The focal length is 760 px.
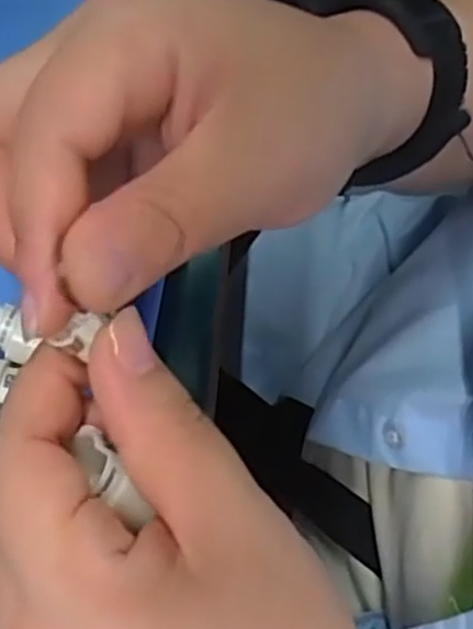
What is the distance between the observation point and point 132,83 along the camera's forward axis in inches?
6.45

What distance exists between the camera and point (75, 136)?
0.160 meters

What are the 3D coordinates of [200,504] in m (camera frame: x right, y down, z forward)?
(-0.008, 0.040, 0.157)

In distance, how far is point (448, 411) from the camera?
0.285 m

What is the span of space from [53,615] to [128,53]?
0.375ft

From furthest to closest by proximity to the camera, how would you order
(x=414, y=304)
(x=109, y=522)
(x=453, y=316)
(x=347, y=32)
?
1. (x=414, y=304)
2. (x=453, y=316)
3. (x=347, y=32)
4. (x=109, y=522)

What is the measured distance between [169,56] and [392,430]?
186 millimetres

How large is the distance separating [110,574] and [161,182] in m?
0.082

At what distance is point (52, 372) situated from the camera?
6.66 inches

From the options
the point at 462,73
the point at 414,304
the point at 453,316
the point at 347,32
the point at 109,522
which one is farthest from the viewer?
the point at 414,304

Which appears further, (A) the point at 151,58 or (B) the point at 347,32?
(B) the point at 347,32

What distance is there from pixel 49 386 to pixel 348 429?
178 mm

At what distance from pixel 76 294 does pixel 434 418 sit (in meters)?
0.176

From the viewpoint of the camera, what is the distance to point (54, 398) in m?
0.166

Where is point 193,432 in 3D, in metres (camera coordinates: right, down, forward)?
(-0.009, 0.026, 0.164)

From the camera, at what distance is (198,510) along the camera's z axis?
15.7 cm

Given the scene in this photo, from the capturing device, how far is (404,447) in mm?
299

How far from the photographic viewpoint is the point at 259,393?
18.30 inches

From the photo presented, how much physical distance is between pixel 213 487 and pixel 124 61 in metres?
0.092

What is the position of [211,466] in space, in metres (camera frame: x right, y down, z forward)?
(-0.005, 0.033, 0.162)

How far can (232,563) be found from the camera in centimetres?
15.3

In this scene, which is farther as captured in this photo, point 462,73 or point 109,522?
point 462,73

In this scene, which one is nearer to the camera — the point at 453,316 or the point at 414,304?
the point at 453,316
